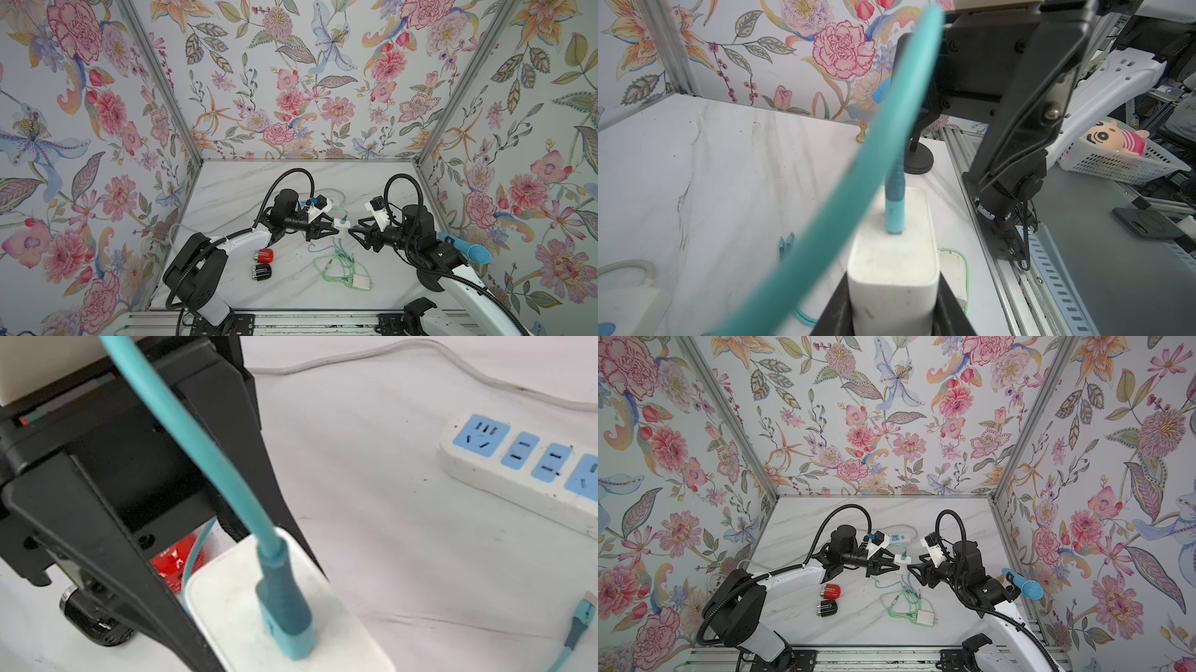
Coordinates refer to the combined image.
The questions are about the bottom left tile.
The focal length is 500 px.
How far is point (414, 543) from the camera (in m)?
0.39
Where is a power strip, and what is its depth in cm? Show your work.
Location: (580, 491)
Endpoints: (567, 526), (595, 450)
Size in pixels = √((595 - 567)² + (526 - 450)²) = 81 px
True size ≈ 5.4 cm
Depth = focal length × true size / size in pixels = 500 × 5.4 / 81 = 33.3 cm
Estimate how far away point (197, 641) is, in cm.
13.4
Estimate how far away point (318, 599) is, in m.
0.12
